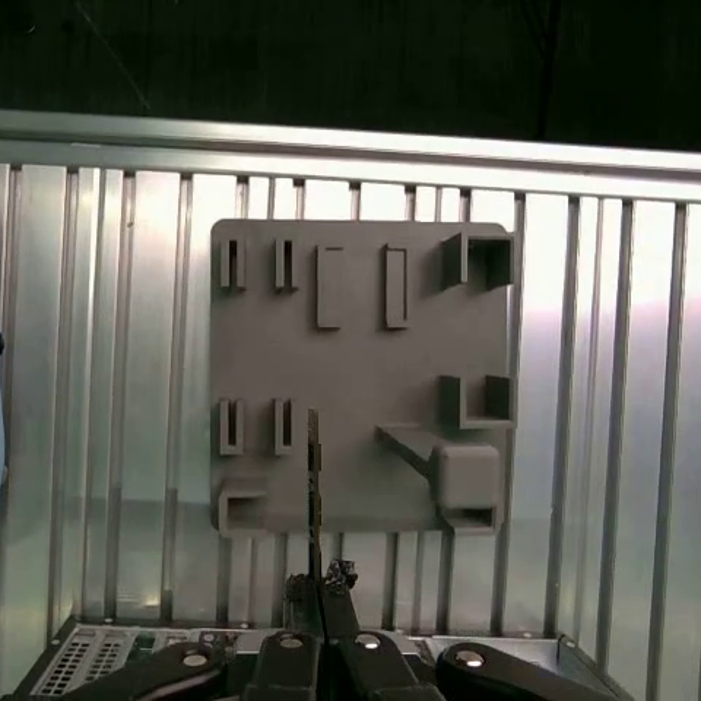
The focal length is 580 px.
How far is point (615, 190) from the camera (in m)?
0.41
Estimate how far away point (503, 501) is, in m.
0.41
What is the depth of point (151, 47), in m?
1.19
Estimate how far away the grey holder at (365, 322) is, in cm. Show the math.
Real size ≈ 21.5 cm
Edge pixels: (361, 530), (364, 222)
Apparent size = √((364 - 361)² + (530 - 222)²) = 308 px
Distance = focal length · real size / apparent size = 580 · 21.5 / 308 = 40.5 cm
